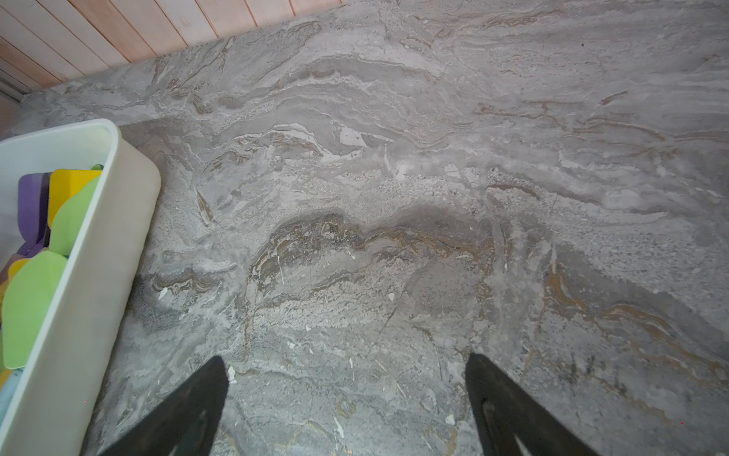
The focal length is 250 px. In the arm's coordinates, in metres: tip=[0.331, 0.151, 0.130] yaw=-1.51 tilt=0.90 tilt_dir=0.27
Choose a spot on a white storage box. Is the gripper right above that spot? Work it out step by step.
White storage box: pixel (51, 406)
Spot straight below the gripper: (389, 356)
Offset right in the image ≈ -0.260 m
Offset up in the image ≈ -0.035 m
Image right, in the arm's axes = (cos(yaw), sin(yaw)) = (cos(-1.51), sin(-1.51)) = (0.061, -0.998)
Image up, in the arm's axes = (-sin(yaw), cos(yaw)) = (0.998, 0.061)
Move = offset right * image right + offset up * image up = -0.260 * (0.061, -0.998) + (-0.035) * (0.998, 0.061) = (-0.051, 0.257) m
New position = tip + move = (0.331, 0.151) + (-0.051, 0.257) = (0.280, 0.408) m
Length of the move = sqrt((-0.051)^2 + 0.257^2) = 0.262 m
Lined up (within 0.02 m)? 0.262 >= 0.02, so no
